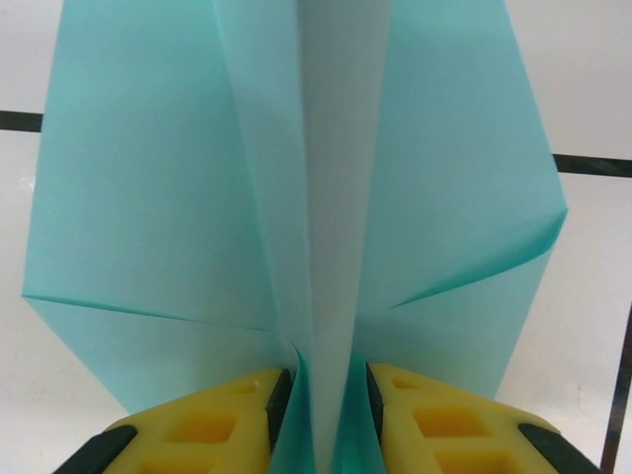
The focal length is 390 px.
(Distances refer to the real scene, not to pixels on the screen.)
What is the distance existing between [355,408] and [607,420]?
2.70 inches

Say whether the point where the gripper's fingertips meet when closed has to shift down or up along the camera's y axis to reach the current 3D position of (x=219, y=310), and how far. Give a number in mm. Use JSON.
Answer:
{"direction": "up", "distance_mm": 19}

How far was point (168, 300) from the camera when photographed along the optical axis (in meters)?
0.086

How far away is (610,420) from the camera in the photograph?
100mm

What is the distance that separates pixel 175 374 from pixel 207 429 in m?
0.022

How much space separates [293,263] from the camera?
0.085 metres

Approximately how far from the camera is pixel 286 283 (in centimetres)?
8.6

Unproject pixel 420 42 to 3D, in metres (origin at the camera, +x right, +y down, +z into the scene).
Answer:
(0.021, -0.040, 0.079)

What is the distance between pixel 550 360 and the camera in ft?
0.317

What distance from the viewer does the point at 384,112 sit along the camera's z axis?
0.267ft

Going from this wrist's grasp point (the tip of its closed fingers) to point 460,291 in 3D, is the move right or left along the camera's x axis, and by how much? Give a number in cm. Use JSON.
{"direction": "right", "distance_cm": 3.1}

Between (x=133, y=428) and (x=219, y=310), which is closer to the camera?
(x=133, y=428)

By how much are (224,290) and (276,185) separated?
26mm

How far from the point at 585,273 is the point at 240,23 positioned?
9.6 centimetres

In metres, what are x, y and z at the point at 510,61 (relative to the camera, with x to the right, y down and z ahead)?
(0.041, -0.038, 0.082)

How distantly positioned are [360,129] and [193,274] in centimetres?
4.8

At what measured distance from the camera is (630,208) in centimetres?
9.2

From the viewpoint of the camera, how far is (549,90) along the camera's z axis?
8.7 centimetres

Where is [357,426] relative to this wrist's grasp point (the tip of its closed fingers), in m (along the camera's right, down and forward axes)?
(0.007, 0.007, -0.007)

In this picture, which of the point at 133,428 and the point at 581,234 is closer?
the point at 133,428

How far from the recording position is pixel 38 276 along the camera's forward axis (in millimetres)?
86

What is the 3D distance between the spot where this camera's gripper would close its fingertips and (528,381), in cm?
5.2

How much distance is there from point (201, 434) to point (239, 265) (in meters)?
0.034

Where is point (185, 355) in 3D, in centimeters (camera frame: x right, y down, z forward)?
(-2.9, 2.6, 8.8)

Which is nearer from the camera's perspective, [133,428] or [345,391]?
[133,428]
